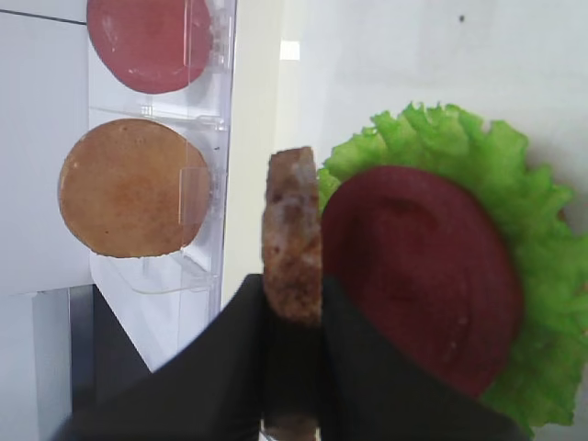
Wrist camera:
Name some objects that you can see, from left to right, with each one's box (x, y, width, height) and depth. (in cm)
- brown round patty: [59, 119, 151, 138], 29.5 cm
- dark red round slice: [87, 0, 125, 94], 29.2 cm
- clear plastic container: [88, 0, 148, 311], 34.2 cm
- brown round patty: [262, 147, 60, 179], 10.2 cm
- green lettuce leaf: [319, 105, 269, 328], 12.2 cm
- dark red round slice: [322, 166, 201, 231], 14.3 cm

